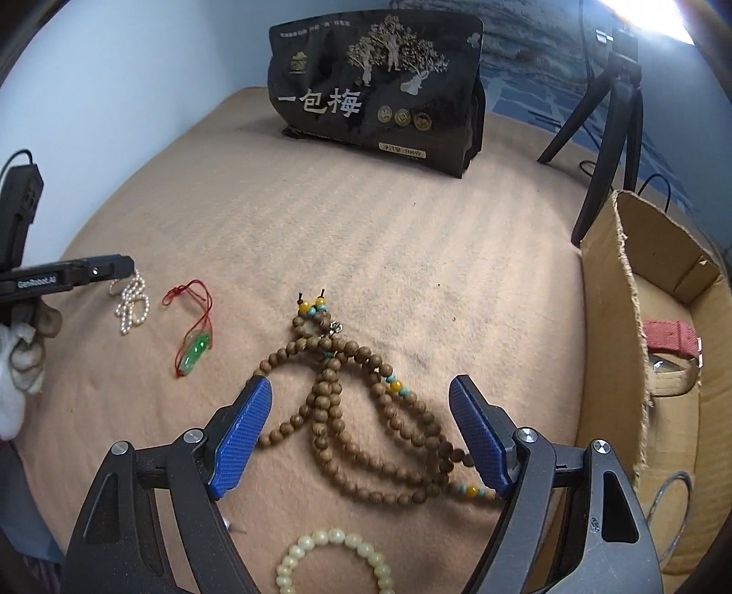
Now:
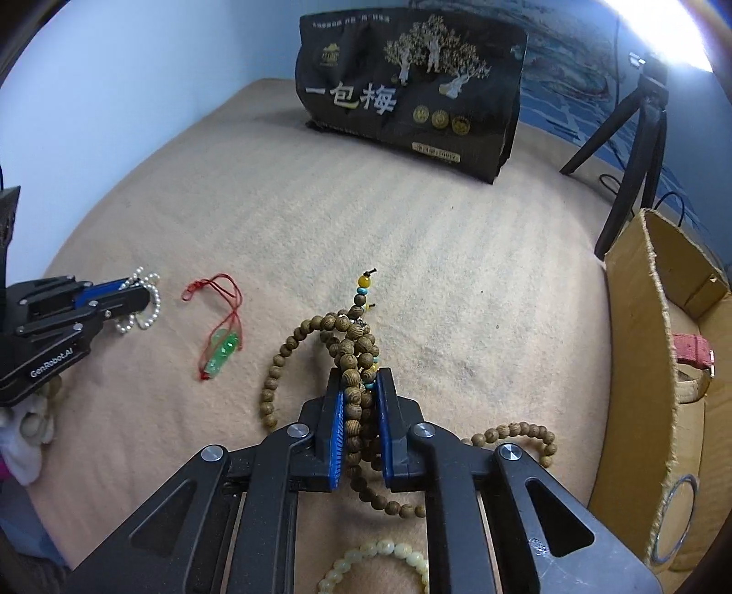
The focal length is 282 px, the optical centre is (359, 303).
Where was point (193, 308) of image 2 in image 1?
[172, 311]
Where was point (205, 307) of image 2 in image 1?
[182, 310]
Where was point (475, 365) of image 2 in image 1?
[429, 357]
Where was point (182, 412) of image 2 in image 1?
[162, 405]
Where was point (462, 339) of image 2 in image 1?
[415, 332]
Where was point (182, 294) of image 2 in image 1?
[163, 299]
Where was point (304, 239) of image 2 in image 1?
[271, 243]
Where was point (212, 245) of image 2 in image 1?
[191, 253]
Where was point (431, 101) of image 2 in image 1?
[393, 100]
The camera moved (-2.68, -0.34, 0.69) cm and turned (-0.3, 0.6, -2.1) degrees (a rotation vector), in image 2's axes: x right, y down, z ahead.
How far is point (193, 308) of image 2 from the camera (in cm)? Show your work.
Match in image 1: (172, 311)
Lens distortion: too large to triangulate
Depth: about 16.3 cm
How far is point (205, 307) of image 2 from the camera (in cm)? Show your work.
Match in image 1: (182, 310)
Lens distortion: too large to triangulate
Depth: about 16.3 cm
